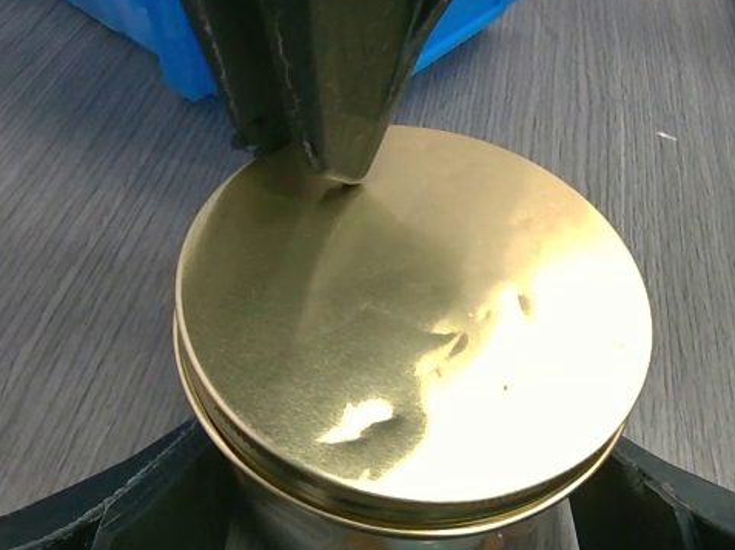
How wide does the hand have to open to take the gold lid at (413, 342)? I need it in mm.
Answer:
78 millimeters
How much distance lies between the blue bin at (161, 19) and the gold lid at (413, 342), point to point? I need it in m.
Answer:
0.165 meters
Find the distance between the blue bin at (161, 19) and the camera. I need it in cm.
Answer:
19.3 centimeters
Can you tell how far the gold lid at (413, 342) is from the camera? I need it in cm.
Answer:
9.6 centimeters
